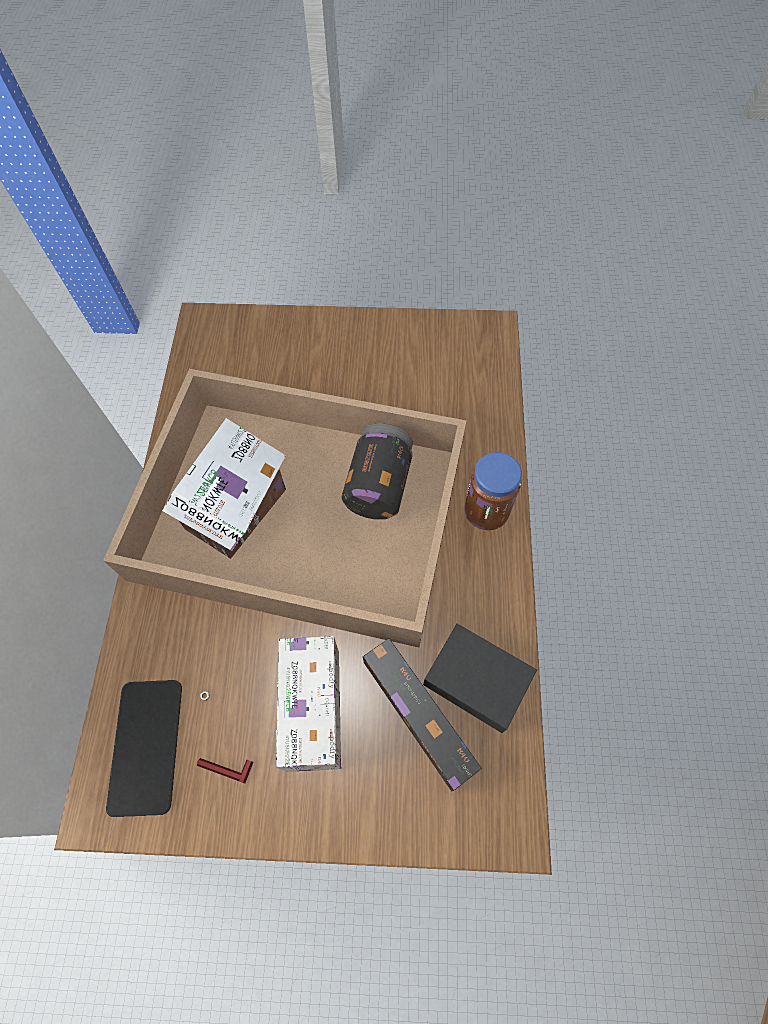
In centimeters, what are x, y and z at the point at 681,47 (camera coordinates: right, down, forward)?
(124.0, -193.7, 267.0)

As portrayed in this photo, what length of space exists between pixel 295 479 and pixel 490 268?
1.531 m

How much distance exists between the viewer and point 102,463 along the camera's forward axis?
4.595 ft

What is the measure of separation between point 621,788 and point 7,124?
202.9 centimetres

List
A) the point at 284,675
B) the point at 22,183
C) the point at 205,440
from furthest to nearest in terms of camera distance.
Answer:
1. the point at 22,183
2. the point at 205,440
3. the point at 284,675

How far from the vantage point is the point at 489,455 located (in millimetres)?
800

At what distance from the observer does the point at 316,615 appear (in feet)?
2.582

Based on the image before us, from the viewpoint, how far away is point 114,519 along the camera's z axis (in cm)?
146.8

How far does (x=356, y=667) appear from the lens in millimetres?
803

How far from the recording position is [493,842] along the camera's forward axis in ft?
2.354

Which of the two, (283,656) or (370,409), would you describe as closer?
(283,656)

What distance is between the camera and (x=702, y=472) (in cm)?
180.5

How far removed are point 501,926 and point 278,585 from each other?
99.8 cm

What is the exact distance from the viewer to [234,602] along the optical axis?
32.43 inches

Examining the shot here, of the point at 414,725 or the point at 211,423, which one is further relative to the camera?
the point at 211,423

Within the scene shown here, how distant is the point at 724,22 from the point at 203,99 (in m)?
2.234

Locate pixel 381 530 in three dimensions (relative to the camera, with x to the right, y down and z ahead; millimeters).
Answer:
(-3, 25, 880)
